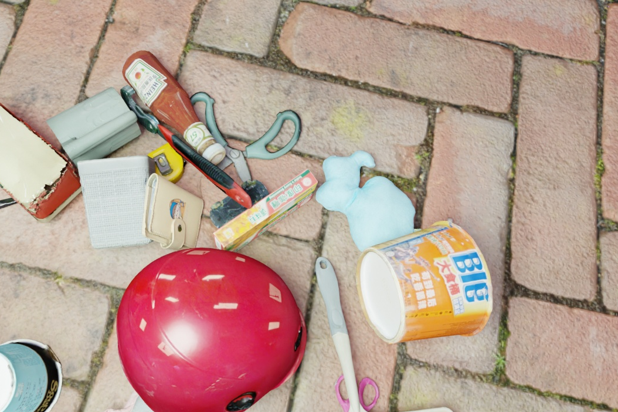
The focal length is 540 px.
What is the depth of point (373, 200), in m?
0.741
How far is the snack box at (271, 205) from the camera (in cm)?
73.9
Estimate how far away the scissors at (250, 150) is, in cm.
80.7
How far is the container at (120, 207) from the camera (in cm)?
71.8
